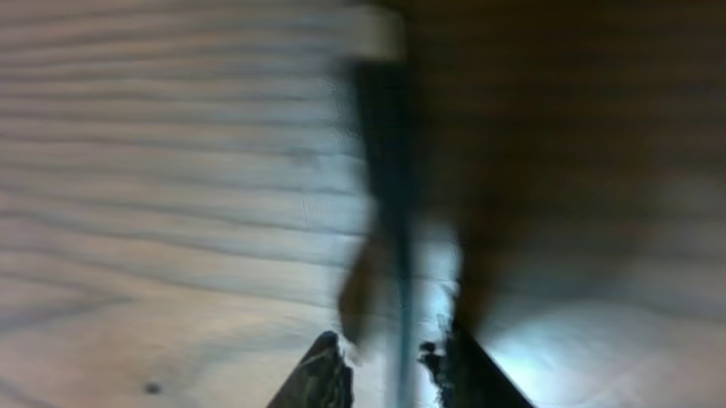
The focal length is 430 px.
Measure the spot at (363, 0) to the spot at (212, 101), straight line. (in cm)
3.4
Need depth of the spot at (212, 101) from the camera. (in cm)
8.1
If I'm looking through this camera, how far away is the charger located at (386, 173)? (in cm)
7.8
